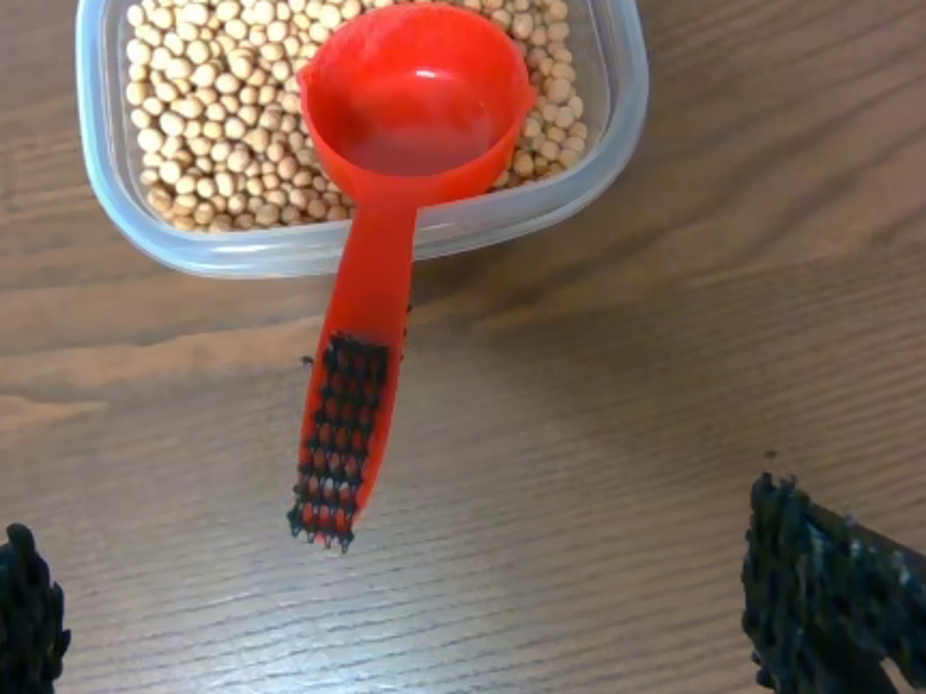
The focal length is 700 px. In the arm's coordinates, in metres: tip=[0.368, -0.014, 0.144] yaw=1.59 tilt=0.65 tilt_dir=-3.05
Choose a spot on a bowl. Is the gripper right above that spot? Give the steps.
Bowl: at (490, 218)
Going straight down, the gripper lands at: (403, 525)
Offset right in the picture ≈ 0.026 m
Offset up in the picture ≈ 0.083 m
Picture right, in the arm's axes = (cos(yaw), sin(yaw)) = (cos(1.59), sin(1.59)) = (-0.019, 1.000)
Picture up, in the arm's axes = (-sin(yaw), cos(yaw)) = (-1.000, -0.019)
Move = offset right × picture right + offset up × picture up = 0.026 × (-0.019, 1.000) + 0.083 × (-1.000, -0.019) = (-0.083, 0.024) m
Goal = tip + move = (0.368, -0.014) + (-0.083, 0.024) = (0.285, 0.010) m
Distance to move = √((-0.083)² + 0.024²) = 0.086 m
Lined up (within 0.02 m)? 0.086 ≥ 0.02, so no
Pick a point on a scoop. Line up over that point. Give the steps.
Scoop: at (417, 95)
Going straight down, the gripper lands at: (403, 525)
Offset right in the picture ≈ 0.007 m
Offset up in the picture ≈ 0.132 m
Picture right, in the arm's axes = (cos(yaw), sin(yaw)) = (cos(1.59), sin(1.59)) = (-0.019, 1.000)
Picture up, in the arm's axes = (-sin(yaw), cos(yaw)) = (-1.000, -0.019)
Move = offset right × picture right + offset up × picture up = 0.007 × (-0.019, 1.000) + 0.132 × (-1.000, -0.019) = (-0.132, 0.004) m
Goal = tip + move = (0.368, -0.014) + (-0.132, 0.004) = (0.236, -0.010) m
Distance to move = √((-0.132)² + 0.004²) = 0.132 m
Lined up before moving (within 0.02 m)? 0.132 ≥ 0.02, so no
